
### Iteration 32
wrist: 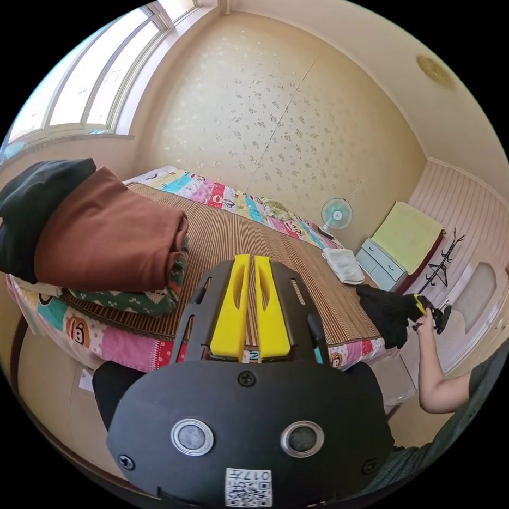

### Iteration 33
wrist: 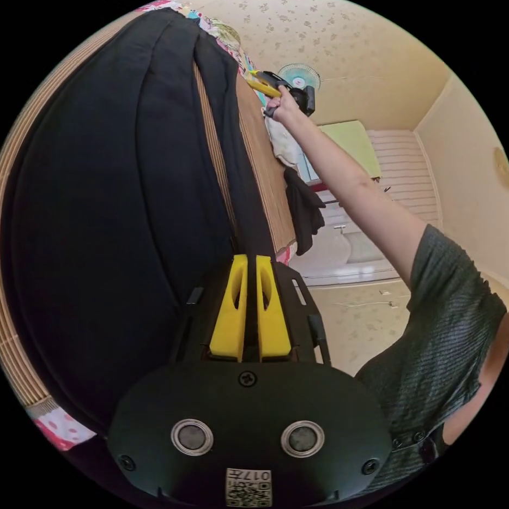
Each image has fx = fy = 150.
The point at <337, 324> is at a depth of 117.4 centimeters.
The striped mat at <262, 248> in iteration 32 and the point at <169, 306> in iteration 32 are 64.4 centimeters apart.
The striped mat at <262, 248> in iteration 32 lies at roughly 85.7 centimeters from the camera.
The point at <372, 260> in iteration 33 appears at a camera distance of 234.7 centimeters.
